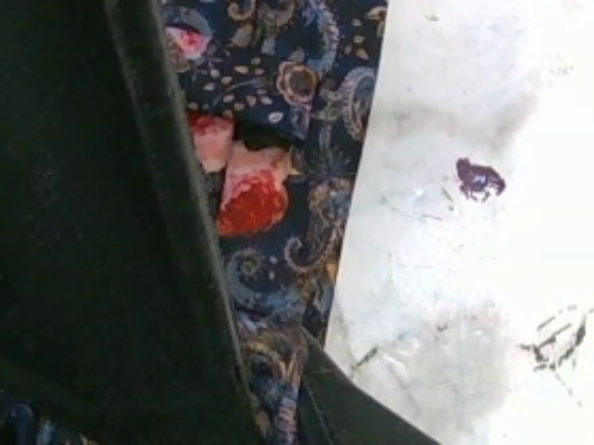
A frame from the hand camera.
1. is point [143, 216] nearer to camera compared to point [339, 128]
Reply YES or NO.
YES
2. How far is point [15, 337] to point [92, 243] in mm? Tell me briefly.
Just about 16 millimetres.
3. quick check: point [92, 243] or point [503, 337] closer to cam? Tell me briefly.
The nearer one is point [92, 243].
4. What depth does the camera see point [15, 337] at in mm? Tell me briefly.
Roughly 89 millimetres from the viewpoint.
